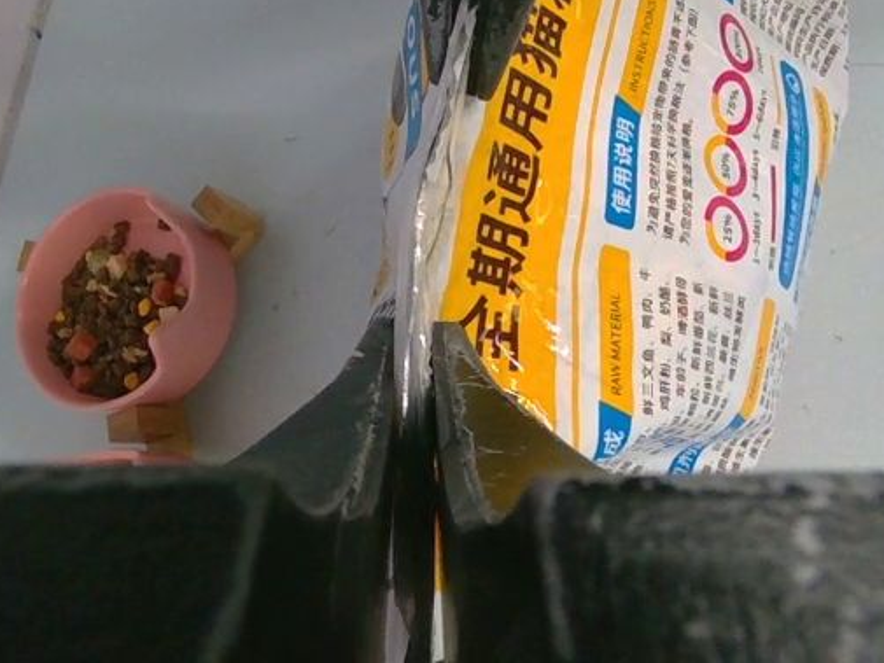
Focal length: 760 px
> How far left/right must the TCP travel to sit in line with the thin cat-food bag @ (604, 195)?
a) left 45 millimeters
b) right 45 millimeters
b
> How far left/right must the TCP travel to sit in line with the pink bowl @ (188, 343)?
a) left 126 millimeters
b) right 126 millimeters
a
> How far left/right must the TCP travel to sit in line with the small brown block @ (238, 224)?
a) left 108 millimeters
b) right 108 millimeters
a
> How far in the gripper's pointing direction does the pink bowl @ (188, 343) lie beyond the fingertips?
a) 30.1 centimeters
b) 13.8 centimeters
b
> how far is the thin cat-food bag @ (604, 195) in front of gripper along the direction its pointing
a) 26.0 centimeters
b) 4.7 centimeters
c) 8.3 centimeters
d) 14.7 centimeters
b
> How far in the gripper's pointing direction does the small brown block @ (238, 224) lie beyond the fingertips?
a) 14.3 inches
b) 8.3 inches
b
